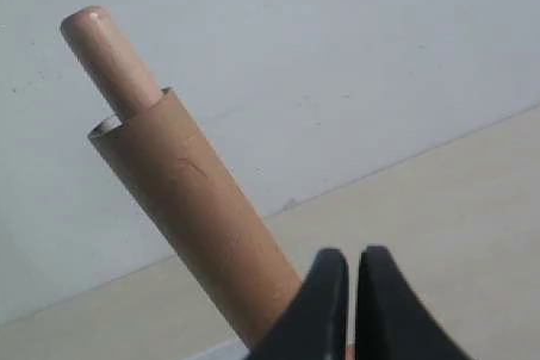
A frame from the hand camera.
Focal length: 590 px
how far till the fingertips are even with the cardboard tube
6.9 inches

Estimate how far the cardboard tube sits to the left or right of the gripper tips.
3.2 inches to the left

